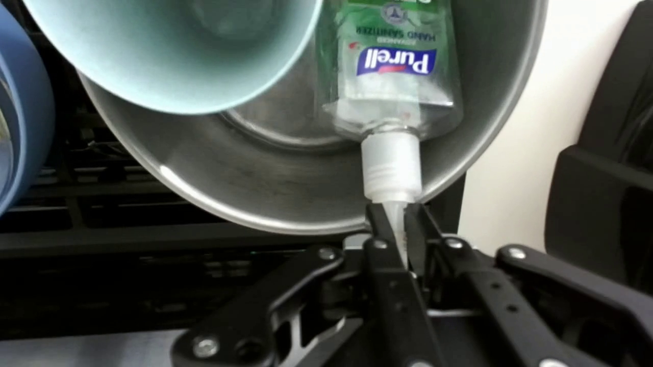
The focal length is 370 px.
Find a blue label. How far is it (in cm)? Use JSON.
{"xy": [381, 60], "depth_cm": 18.2}
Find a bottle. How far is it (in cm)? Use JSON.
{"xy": [388, 80], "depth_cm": 18.2}
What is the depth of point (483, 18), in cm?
19.0
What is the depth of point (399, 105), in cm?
18.4
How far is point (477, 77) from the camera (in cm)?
19.7
